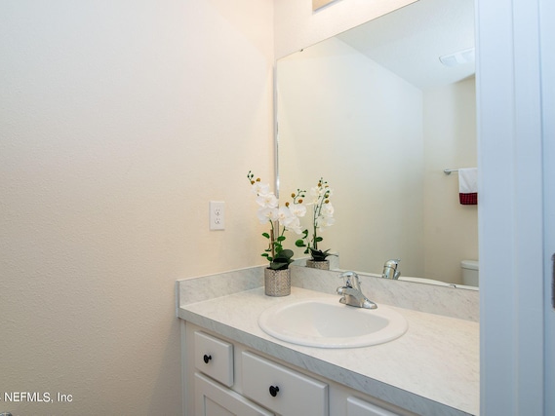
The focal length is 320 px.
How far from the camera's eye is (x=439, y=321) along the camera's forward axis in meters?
1.02

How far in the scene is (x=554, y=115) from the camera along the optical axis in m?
0.42

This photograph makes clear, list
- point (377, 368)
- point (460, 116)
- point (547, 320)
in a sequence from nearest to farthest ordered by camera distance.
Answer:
point (547, 320) → point (377, 368) → point (460, 116)

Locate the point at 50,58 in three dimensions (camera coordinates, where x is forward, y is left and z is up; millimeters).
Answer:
(935, 662, 434)

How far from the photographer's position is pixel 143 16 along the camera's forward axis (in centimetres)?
114

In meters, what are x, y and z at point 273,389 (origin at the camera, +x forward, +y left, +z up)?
(0.85, 0.01, -0.48)

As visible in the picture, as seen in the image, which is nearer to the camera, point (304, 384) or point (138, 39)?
point (304, 384)

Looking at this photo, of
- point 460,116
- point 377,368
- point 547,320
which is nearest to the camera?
point 547,320

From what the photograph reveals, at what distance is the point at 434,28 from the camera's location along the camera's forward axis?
113cm

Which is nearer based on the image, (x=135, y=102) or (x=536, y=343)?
(x=536, y=343)

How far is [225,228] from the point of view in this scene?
136 centimetres

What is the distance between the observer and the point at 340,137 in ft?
4.65

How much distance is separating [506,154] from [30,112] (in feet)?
3.69

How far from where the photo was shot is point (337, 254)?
1399mm

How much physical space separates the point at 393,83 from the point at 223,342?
115 cm

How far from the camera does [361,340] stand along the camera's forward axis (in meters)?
0.84

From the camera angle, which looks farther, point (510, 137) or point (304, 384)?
point (304, 384)

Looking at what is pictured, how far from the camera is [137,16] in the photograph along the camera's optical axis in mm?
1120

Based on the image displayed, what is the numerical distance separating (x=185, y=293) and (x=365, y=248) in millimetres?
730

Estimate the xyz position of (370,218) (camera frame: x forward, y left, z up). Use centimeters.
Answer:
(132, -38, -4)

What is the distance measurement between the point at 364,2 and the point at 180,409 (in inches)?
68.2

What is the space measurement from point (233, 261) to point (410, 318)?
2.39 ft

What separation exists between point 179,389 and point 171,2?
1.45 metres
